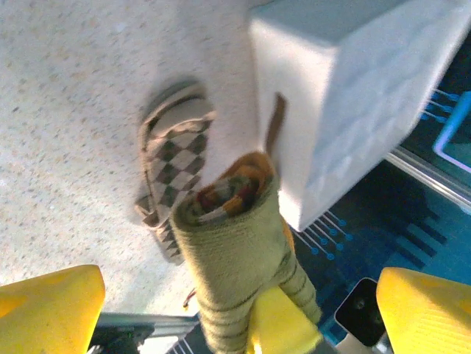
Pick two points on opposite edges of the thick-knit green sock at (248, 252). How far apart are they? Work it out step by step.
Real size ≈ 5.0 cm
Endpoints: (191, 272), (286, 239)
Size in pixels = √((286 − 191)² + (272 − 239)²) = 101 px
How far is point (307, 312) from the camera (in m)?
0.166
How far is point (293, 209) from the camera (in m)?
0.416
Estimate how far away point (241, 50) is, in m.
0.306
